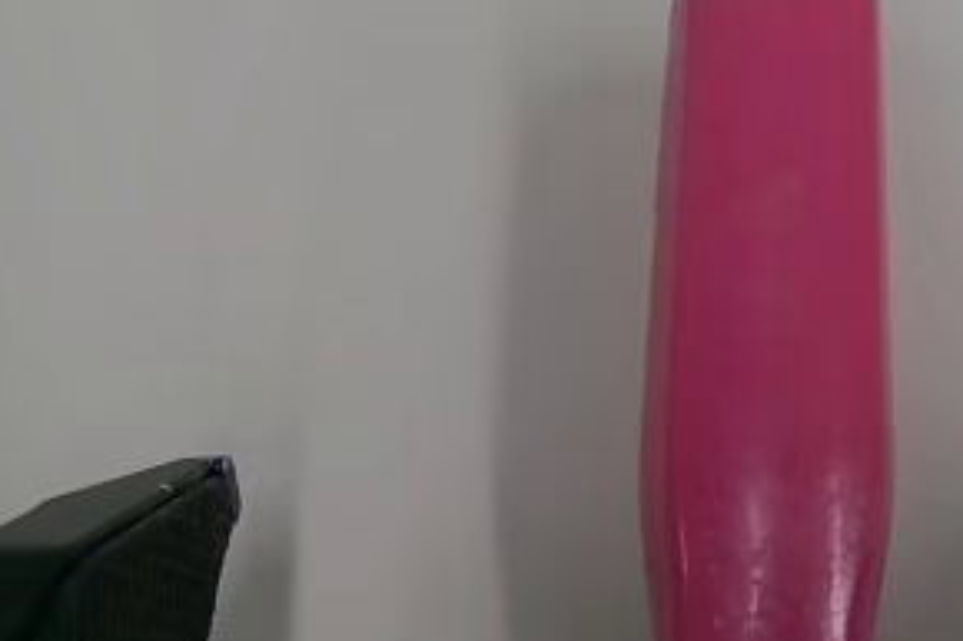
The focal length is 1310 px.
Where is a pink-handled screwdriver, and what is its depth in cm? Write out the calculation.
Location: (768, 436)
Edge pixels: (645, 551), (884, 554)
Size in pixels = sqrt((884 - 645)^2 + (554 - 551)^2) = 239 px
True size: about 1.8 cm
Depth = focal length * true size / size in pixels = 1310 * 1.8 / 239 = 9.9 cm
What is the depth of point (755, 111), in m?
0.108
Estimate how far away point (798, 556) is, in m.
0.093
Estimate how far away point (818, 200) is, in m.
0.104
